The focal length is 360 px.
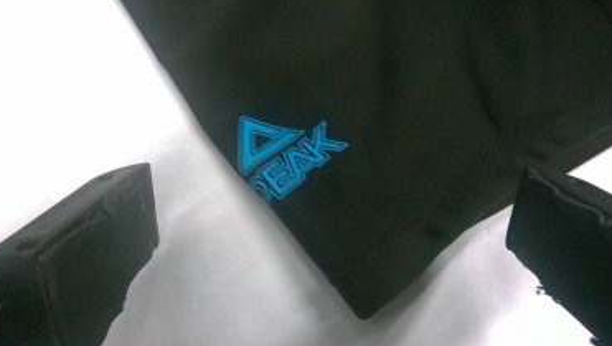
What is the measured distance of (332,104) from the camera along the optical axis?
0.118 metres

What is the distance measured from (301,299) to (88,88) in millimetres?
94

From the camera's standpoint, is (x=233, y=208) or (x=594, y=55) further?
(x=594, y=55)

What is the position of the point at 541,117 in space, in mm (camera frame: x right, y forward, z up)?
(88, 134, 21)

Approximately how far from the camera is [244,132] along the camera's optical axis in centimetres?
11.1

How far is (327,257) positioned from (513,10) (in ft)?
0.425

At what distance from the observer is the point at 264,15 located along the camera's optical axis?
128 mm

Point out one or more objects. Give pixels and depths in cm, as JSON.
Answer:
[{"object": "blue logo", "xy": [286, 155], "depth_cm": 10.9}, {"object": "black shorts", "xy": [411, 101], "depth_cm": 12.5}]

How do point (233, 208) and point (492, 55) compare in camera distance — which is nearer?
point (233, 208)

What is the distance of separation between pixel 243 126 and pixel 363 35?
0.058 meters

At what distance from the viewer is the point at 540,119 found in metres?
0.134

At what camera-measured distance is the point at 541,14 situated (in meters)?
0.149

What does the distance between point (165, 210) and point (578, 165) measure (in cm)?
14.5

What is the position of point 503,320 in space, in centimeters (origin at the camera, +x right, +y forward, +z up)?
(6.0, 11.1, -4.5)

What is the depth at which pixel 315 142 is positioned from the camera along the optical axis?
11.1 centimetres

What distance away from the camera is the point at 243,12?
12.7 cm

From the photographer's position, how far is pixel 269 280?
0.338ft

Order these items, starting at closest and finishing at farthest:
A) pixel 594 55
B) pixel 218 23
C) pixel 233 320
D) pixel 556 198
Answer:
1. pixel 556 198
2. pixel 233 320
3. pixel 218 23
4. pixel 594 55
